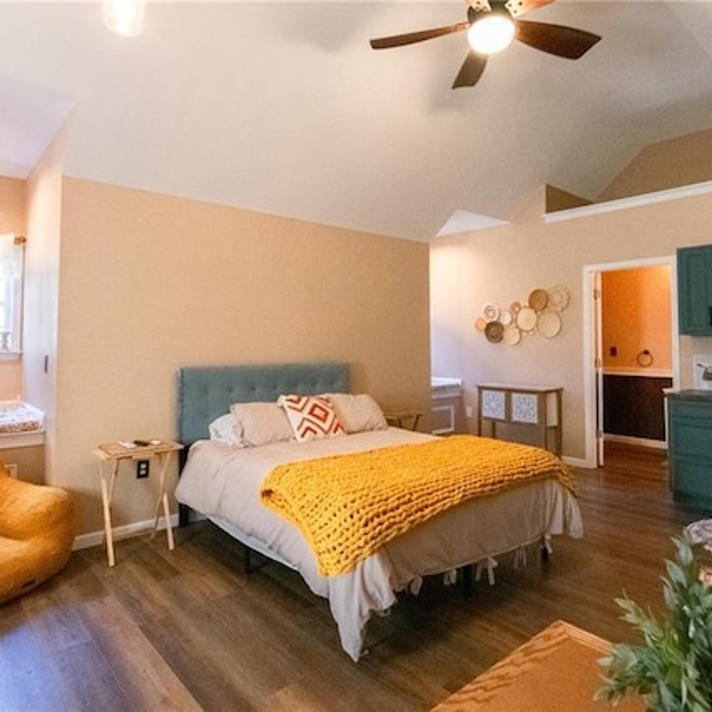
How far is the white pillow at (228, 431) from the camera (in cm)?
339.1
